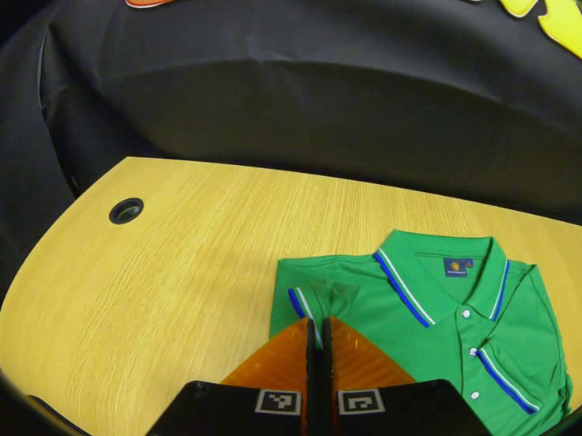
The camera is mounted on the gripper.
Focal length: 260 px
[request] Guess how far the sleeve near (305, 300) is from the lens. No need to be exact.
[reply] 6 inches
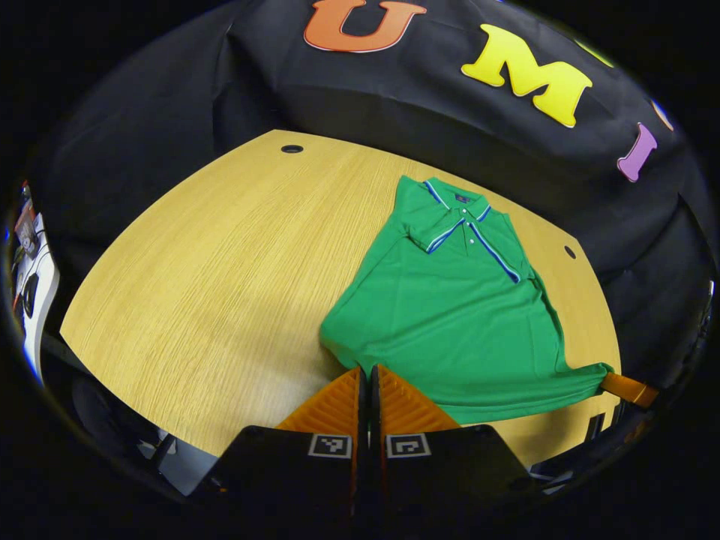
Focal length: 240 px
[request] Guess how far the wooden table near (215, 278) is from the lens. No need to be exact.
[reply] 9 inches
